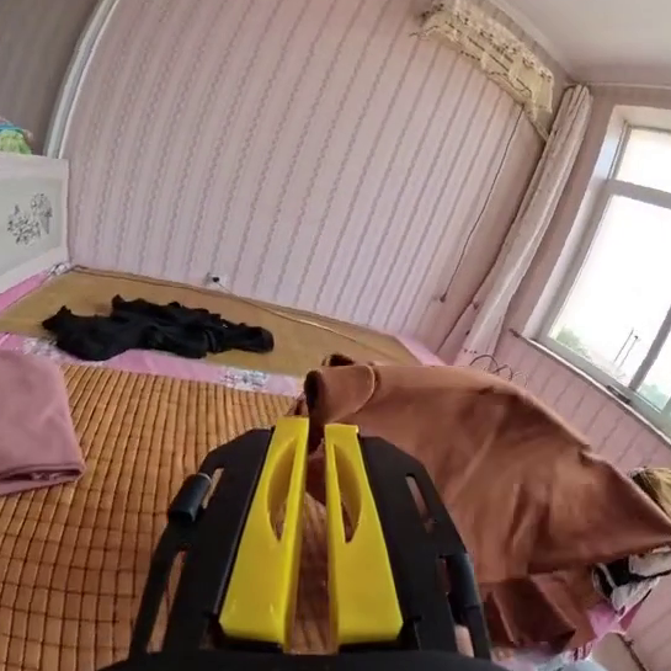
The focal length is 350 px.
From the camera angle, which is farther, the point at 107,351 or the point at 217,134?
the point at 217,134

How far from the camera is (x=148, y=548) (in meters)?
0.386

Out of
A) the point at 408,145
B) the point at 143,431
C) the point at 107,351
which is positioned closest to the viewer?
the point at 143,431

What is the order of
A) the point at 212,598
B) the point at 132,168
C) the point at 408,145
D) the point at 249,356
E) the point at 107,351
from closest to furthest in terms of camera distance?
the point at 212,598 < the point at 107,351 < the point at 249,356 < the point at 132,168 < the point at 408,145

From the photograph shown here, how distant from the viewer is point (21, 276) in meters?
0.989

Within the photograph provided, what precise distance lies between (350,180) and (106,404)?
5.518 ft

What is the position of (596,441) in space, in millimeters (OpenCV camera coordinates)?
(1407, 480, 1489)

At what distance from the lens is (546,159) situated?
2.031 metres

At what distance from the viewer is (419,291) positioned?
230.4 cm

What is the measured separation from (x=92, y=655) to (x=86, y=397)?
22.25 inches

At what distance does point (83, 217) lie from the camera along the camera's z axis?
1.449 metres

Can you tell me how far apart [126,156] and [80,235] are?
0.455m

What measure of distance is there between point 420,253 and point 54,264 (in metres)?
2.032

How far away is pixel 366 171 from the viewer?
187.9 cm

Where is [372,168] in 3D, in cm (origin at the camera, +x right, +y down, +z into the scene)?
(21.0, -95.1, 187.8)

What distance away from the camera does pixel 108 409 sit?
0.643 m

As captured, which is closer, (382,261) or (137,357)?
(137,357)

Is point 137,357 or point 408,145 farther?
point 408,145

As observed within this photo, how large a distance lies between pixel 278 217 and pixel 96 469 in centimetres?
160.3

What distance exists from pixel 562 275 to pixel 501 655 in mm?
2303

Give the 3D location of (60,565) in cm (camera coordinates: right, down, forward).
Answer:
(-37.1, 28.3, 29.7)

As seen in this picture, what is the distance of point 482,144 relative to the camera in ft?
6.575

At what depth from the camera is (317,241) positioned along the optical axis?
1953mm
